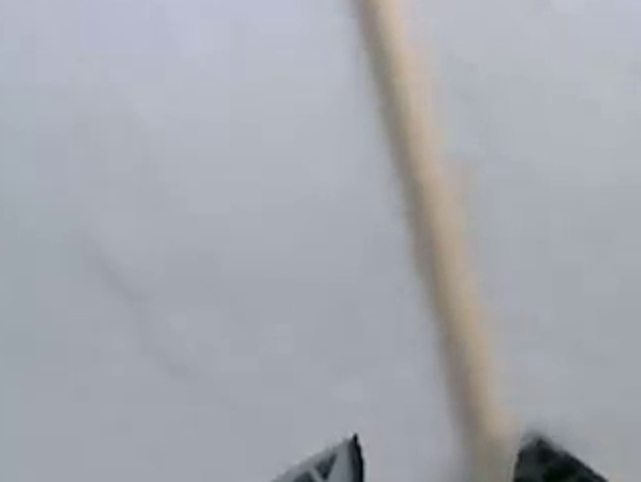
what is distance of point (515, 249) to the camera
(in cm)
Approximately 14.8 cm
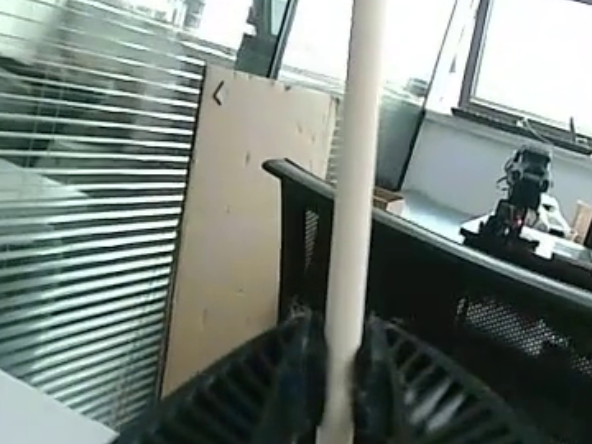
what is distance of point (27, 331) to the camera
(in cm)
Approximately 105.7 cm
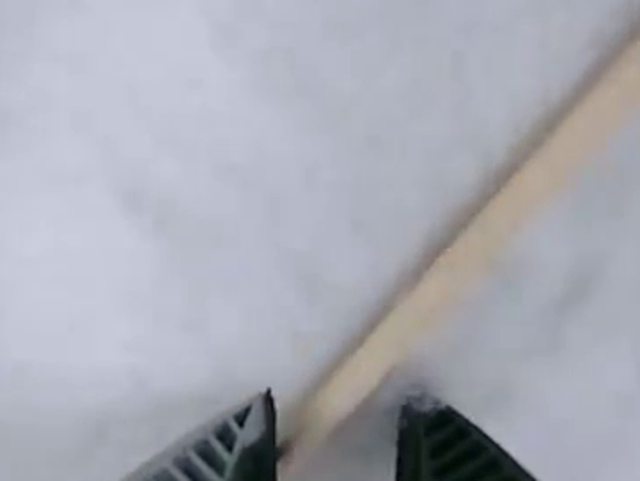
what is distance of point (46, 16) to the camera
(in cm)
Approximately 11.6 cm
